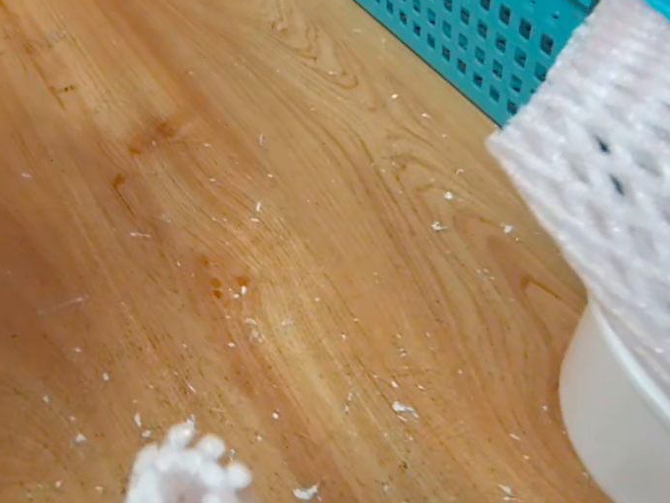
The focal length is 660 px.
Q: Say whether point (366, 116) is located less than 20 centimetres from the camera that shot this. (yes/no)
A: no
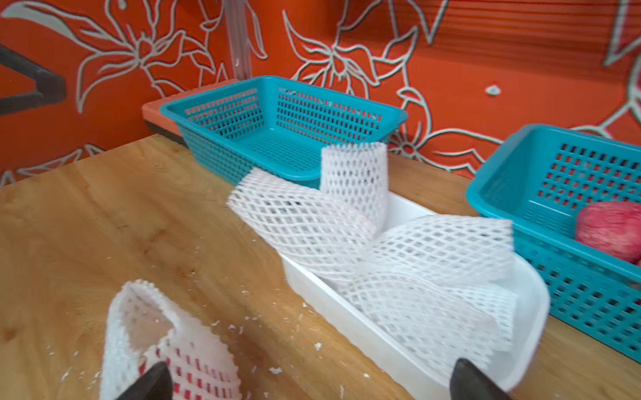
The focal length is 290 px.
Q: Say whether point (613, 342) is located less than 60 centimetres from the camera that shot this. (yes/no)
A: yes
